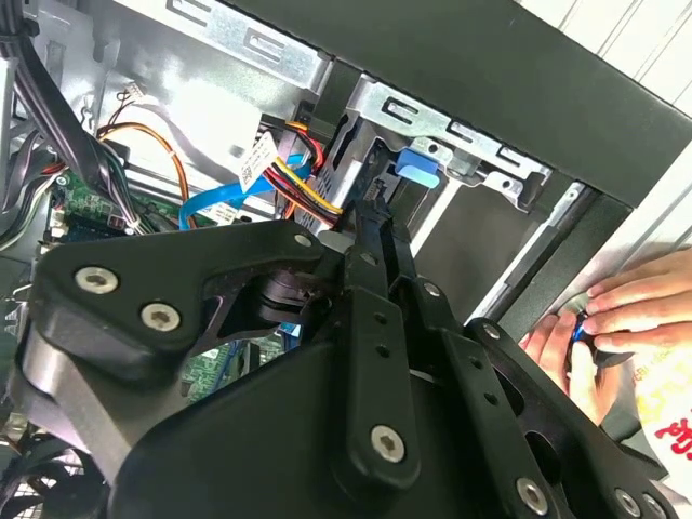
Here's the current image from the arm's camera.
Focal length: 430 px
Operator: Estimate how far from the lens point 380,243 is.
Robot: 13.5 cm
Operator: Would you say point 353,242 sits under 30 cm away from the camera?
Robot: Yes
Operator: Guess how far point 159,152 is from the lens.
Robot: 29.6 cm
